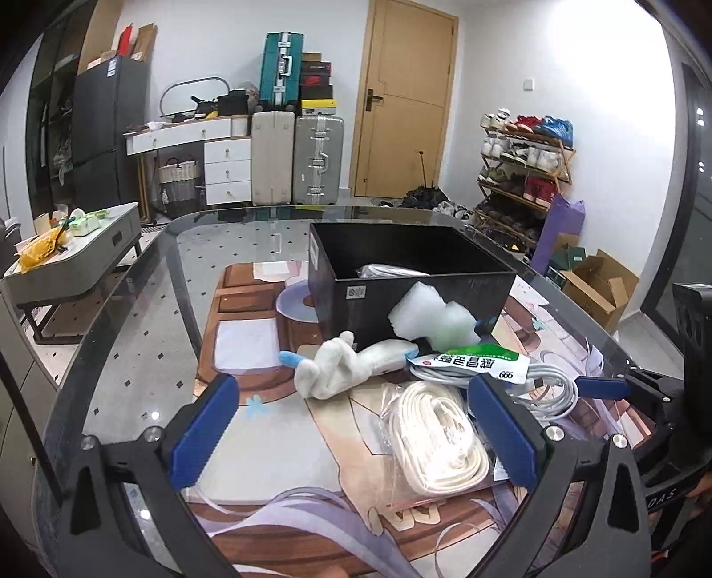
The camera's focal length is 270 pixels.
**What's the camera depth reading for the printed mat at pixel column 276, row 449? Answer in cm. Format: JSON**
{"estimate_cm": 14.6}

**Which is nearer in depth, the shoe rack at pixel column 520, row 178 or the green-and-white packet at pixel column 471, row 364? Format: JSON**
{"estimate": "green-and-white packet"}

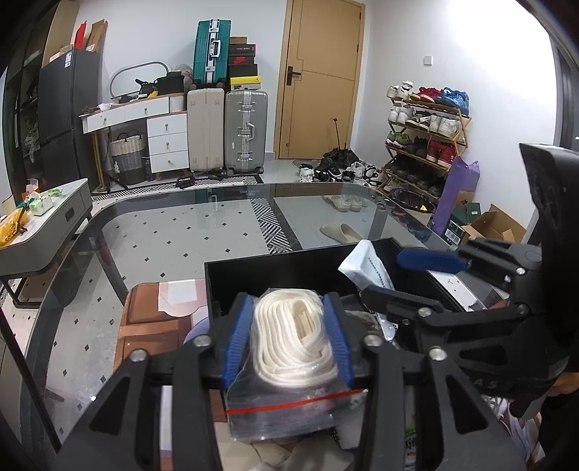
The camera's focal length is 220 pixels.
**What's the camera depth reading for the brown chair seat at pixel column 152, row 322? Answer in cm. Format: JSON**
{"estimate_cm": 17.8}

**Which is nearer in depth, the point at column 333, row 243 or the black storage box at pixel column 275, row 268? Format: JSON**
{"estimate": "black storage box at pixel column 275, row 268"}

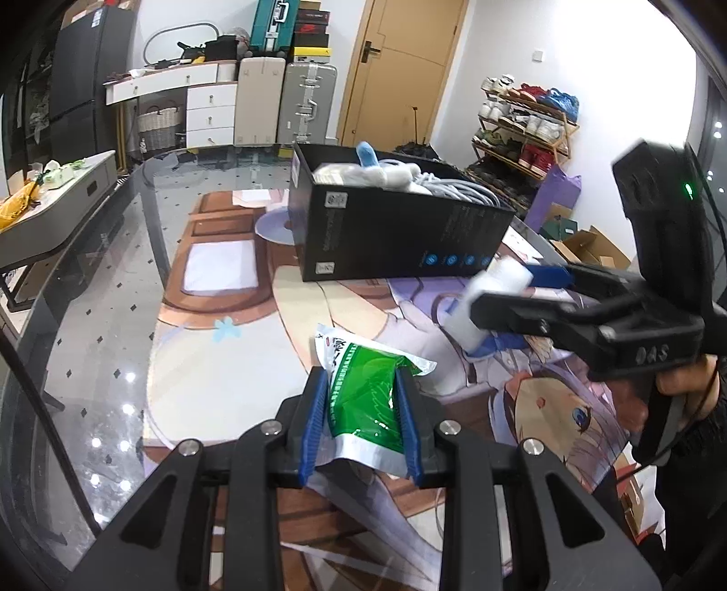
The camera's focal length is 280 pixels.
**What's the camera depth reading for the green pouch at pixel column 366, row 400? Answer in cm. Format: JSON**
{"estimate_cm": 10.8}

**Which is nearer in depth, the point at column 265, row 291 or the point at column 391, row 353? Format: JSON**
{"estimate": "point at column 391, row 353"}

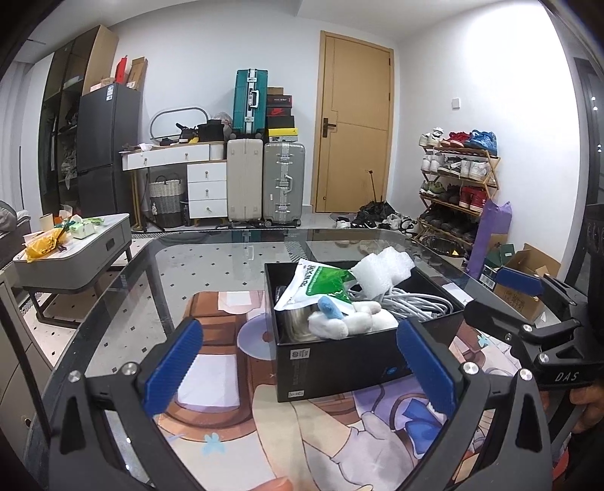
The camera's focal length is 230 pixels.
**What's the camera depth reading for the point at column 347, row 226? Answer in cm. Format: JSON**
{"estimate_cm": 177.4}

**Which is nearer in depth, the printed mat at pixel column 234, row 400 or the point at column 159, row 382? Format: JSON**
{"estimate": "point at column 159, row 382"}

